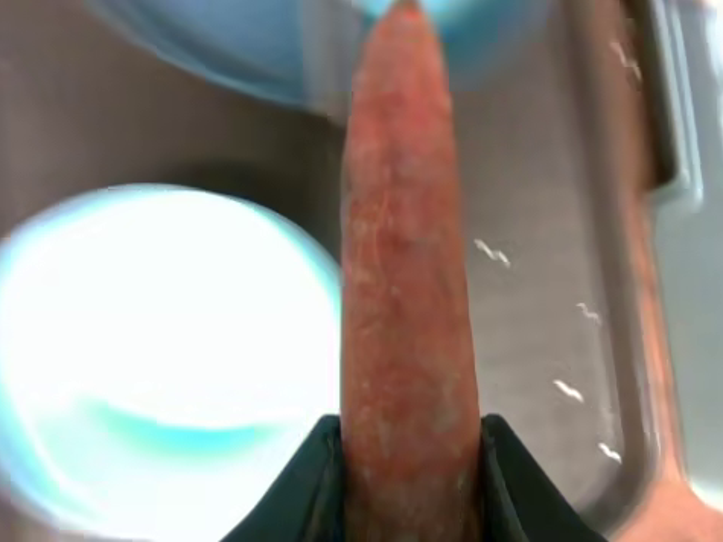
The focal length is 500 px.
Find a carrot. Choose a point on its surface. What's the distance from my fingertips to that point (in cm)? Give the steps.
Where the fingertips would meet: at (399, 444), depth ≈ 9.5 cm
Carrot: at (411, 422), depth ≈ 7.7 cm
Forward = object depth - fingertip depth = 7.7 - 9.5 = -1.8 cm
Right of the fingertips ≈ 0.2 cm
Down from the fingertips ≈ -1.0 cm
Total distance = √(forward² + right² + down²) = √((-1.8)² + 0.2² + (-1.0)²) = 2.1 cm
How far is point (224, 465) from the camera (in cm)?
20.8
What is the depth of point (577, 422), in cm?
25.4
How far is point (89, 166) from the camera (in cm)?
21.1
